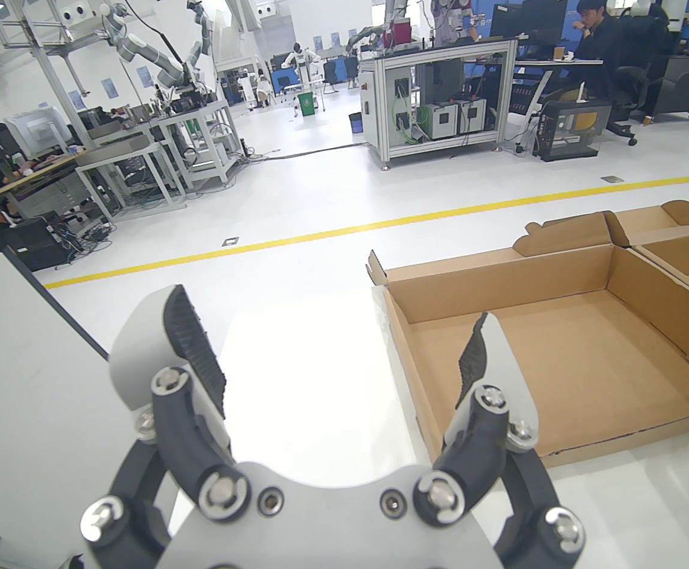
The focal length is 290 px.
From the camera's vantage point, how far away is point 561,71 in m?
2.630

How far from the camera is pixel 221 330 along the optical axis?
1472mm

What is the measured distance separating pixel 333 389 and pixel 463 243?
1674 mm

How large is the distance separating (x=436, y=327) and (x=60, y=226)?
134.55 inches

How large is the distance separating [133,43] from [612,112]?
4641mm

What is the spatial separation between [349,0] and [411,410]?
7.575 m

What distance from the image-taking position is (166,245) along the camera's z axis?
93.07 inches

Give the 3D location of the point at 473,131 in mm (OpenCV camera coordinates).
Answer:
(1253, -1482, 2880)

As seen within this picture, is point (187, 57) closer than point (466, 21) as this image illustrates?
No

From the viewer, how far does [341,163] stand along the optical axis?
336.5 cm

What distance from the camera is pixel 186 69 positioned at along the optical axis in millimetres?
3135

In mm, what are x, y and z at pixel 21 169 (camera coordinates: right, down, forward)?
(-3205, -1159, 2542)

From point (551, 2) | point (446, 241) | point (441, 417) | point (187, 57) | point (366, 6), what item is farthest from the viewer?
point (366, 6)

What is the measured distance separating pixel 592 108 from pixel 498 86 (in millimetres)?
839

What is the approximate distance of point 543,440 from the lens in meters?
0.259

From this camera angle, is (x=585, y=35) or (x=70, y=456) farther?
(x=585, y=35)

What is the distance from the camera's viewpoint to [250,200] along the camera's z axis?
9.548 ft

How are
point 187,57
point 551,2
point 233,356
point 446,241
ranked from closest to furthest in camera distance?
1. point 233,356
2. point 446,241
3. point 551,2
4. point 187,57

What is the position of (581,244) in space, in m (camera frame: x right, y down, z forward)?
(0.357, -0.060, 0.436)

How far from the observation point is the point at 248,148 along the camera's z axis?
4.492 metres

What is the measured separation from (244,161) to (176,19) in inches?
132.23

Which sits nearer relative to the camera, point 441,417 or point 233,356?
point 441,417

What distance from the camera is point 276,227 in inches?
91.15
